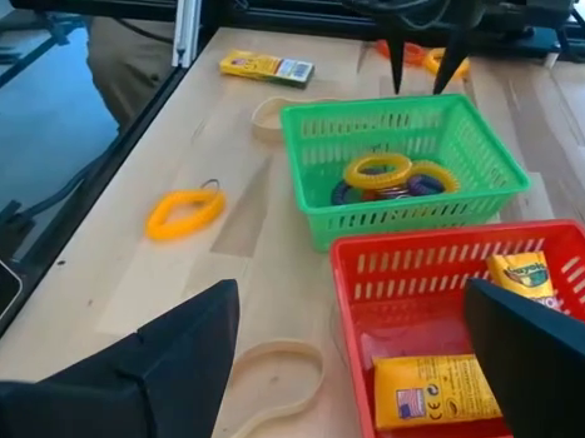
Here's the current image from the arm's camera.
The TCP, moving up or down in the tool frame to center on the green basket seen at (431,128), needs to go eleven millimetres up.
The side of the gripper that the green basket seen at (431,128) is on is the right.
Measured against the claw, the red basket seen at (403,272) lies right.
